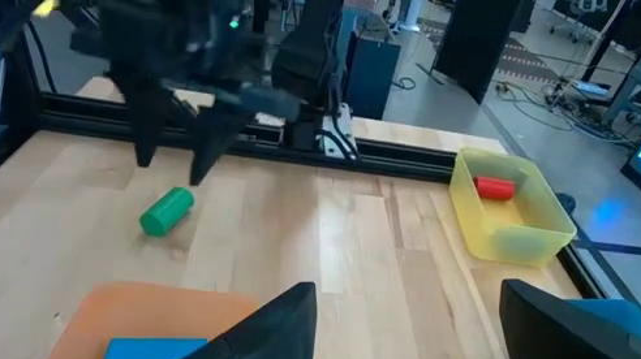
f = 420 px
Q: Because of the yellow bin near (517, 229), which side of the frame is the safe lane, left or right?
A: Left
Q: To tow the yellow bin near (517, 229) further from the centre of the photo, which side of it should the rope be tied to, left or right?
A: Right
